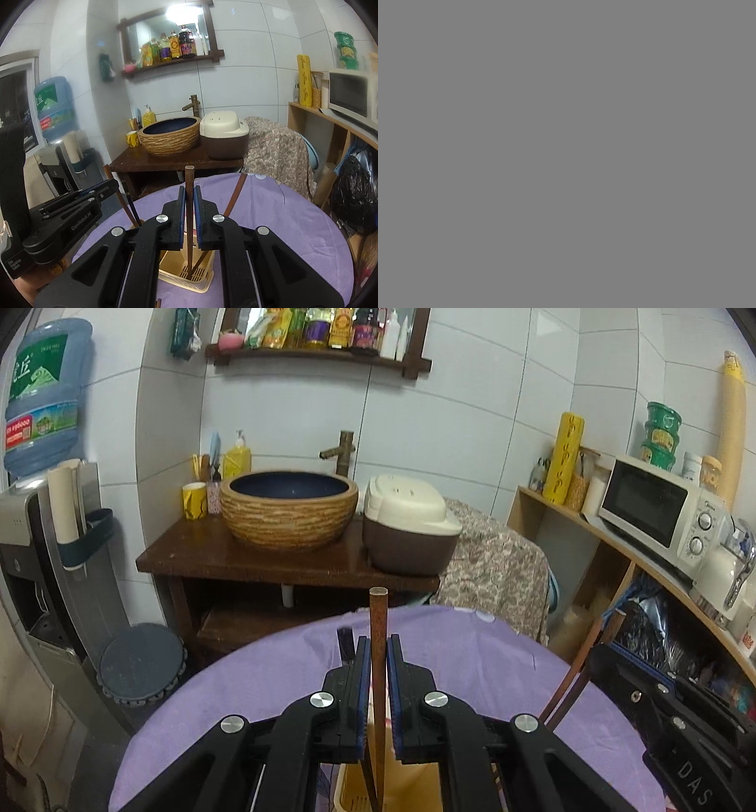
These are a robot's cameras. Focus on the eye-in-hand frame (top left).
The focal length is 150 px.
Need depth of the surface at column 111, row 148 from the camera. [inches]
34 inches
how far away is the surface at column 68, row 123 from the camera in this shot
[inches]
26 inches
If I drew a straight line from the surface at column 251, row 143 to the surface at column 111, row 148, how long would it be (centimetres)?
85 centimetres
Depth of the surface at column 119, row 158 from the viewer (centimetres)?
89 centimetres
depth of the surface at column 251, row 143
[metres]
0.71 metres
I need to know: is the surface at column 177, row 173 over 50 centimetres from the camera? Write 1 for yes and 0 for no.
1
